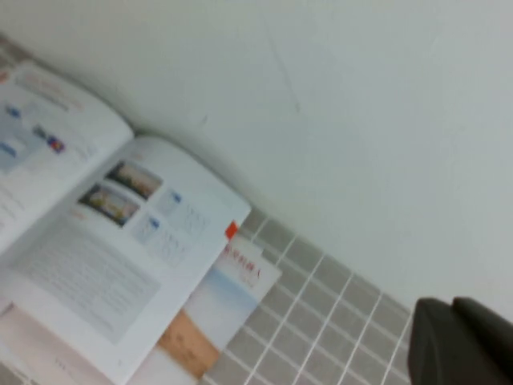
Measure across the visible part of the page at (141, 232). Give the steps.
Actual size ~ 27.6 cm
Edge pixels: (59, 336), (197, 163)
Apparent size = sqrt((197 - 59)**2 + (336 - 163)**2) = 221 px
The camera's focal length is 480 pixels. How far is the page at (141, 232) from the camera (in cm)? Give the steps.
Depth = focal length * actual size / apparent size = 480 * 27.6 / 221 = 59.9 cm
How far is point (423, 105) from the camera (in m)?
0.432
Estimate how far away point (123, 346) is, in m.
0.525
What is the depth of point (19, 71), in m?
0.653
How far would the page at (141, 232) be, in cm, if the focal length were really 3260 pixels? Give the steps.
Depth = focal length * actual size / apparent size = 3260 * 27.6 / 221 = 407.1 cm
